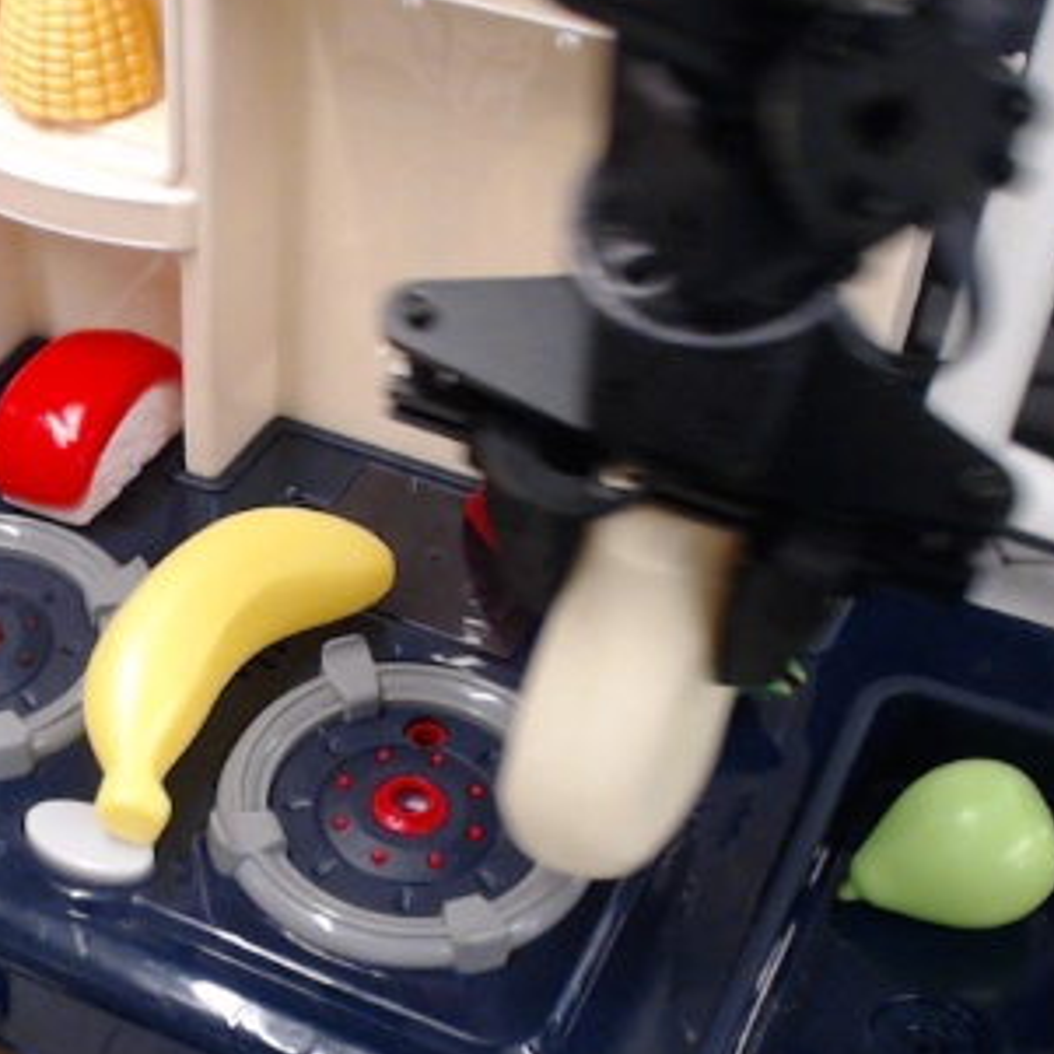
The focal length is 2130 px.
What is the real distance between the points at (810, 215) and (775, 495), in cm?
7.4
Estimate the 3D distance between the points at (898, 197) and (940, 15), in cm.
3.3
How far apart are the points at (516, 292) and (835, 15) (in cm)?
11.9
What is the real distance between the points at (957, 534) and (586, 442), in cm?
6.1
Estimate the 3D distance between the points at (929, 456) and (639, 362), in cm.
5.0
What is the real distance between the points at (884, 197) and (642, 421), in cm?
6.4
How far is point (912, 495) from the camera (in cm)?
32.3
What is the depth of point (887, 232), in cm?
27.6
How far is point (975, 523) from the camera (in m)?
0.320
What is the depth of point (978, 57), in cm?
26.9
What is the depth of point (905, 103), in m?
0.252
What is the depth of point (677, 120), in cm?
26.4
